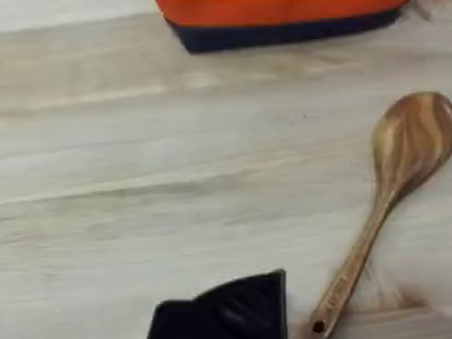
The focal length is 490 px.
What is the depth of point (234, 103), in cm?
45.6
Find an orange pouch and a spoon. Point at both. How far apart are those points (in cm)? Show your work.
Orange pouch: pixel (217, 22), depth ~ 43.7 cm
Spoon: pixel (416, 135), depth ~ 41.7 cm
Offset across the image ~ 20.0 cm
Depth offset = 43.7 - 41.7 = 2.0 cm
Straight-line distance = sqrt(offset across the image**2 + depth offset**2) = sqrt(20.0**2 + 2.0**2) = 20.1 cm
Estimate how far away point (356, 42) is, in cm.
46.6
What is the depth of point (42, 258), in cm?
42.8
